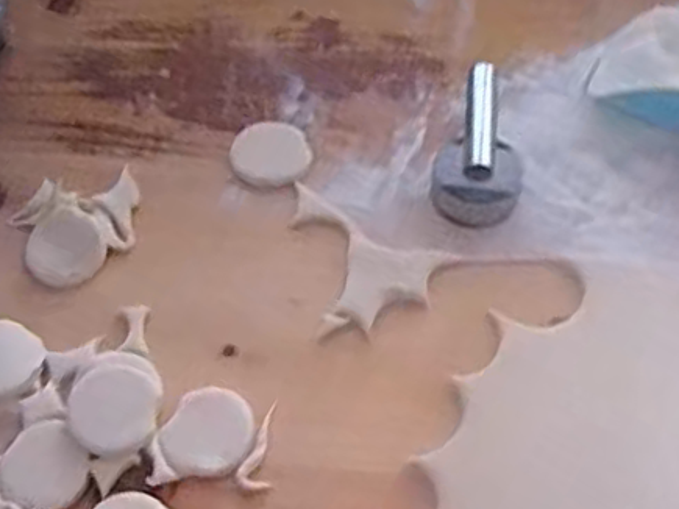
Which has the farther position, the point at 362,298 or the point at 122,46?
the point at 122,46

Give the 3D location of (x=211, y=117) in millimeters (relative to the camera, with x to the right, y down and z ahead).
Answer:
(-123, -131, 889)

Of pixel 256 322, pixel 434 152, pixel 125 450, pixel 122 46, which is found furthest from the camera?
pixel 122 46

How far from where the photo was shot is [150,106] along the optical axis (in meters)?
0.90

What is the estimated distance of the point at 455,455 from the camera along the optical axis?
2.321 ft

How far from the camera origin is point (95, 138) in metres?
0.87

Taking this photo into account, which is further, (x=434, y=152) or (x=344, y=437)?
(x=434, y=152)

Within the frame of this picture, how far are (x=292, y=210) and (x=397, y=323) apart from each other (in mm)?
147

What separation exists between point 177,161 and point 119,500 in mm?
328

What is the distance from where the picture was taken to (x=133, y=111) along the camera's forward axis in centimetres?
89.7

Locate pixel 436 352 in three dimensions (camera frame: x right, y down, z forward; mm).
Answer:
(77, 78, 744)

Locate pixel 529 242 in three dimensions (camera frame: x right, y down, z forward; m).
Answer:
(0.160, -0.010, 0.790)

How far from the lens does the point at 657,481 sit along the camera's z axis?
699 millimetres

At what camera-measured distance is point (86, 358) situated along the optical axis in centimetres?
74.3

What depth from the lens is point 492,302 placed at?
2.486 feet

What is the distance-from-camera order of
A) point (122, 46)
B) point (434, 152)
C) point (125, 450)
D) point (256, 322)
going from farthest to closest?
point (122, 46)
point (434, 152)
point (256, 322)
point (125, 450)

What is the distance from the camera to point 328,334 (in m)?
0.76

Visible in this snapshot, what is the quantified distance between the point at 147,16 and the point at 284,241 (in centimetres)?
32.0

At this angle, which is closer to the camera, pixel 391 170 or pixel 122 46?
pixel 391 170

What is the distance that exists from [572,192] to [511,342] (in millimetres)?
162

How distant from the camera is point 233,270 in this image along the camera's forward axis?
794 mm

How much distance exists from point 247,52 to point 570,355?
441 millimetres

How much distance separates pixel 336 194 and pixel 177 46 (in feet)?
0.83
